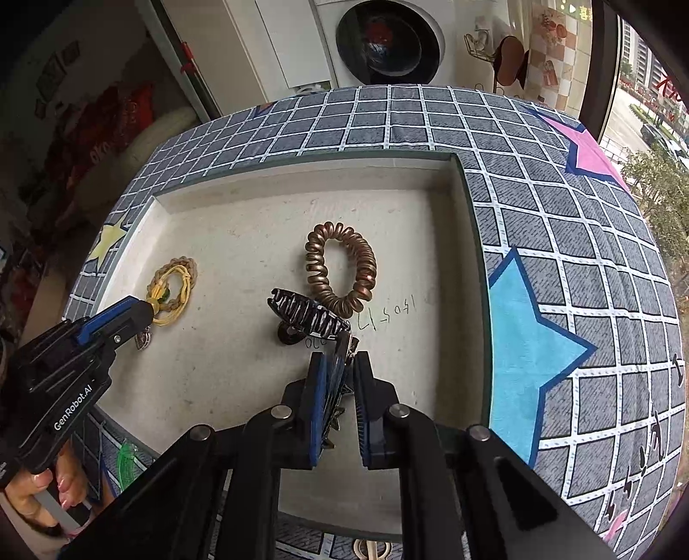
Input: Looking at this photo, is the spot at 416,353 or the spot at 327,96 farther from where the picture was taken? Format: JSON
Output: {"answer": "spot at 327,96"}
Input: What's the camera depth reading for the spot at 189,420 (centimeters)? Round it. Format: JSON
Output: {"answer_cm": 14}
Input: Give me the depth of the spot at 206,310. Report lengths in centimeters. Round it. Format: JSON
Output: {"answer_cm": 17}
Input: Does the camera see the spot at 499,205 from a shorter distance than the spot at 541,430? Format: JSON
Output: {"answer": false}
